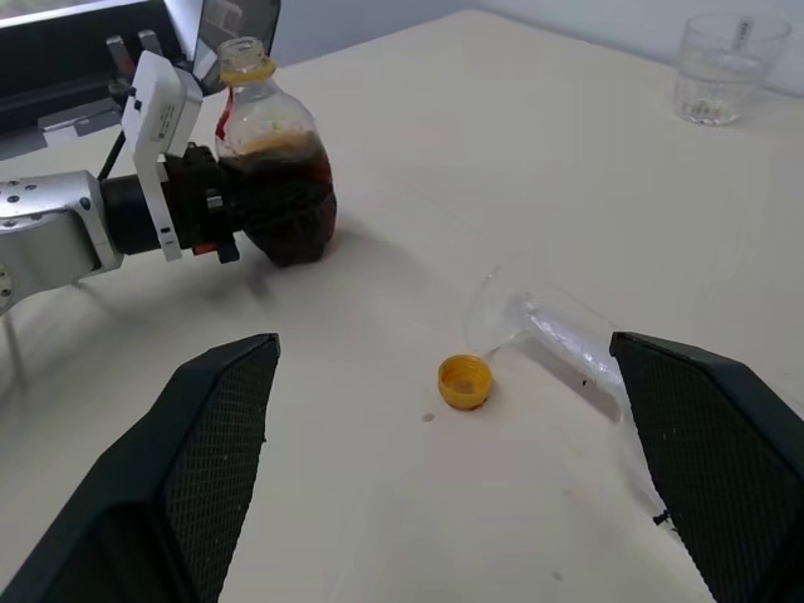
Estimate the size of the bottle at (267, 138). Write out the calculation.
Real span ≈ 15.1 cm
Edges: (239, 37), (302, 261)
Span in pixels = sqrt((302 - 239)^2 + (261 - 37)^2) = 233 px
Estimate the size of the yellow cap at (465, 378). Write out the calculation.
Real span ≈ 3.0 cm
Edges: (465, 356), (465, 410)
Span in pixels = 410 - 356 = 54 px
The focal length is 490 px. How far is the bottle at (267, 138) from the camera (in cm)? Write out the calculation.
Depth = focal length * real span / span in pixels = 490 * 15.1 / 233 = 31.8 cm
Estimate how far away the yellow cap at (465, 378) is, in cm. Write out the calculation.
Depth = focal length * real span / span in pixels = 490 * 3.0 / 54 = 27.2 cm
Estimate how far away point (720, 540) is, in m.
0.070
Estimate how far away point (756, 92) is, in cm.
44.8
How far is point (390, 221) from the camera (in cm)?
40.1
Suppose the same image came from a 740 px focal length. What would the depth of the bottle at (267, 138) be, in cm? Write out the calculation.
Depth = focal length * real span / span in pixels = 740 * 15.1 / 233 = 48.0 cm
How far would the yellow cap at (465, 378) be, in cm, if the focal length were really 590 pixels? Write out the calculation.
Depth = focal length * real span / span in pixels = 590 * 3.0 / 54 = 32.8 cm
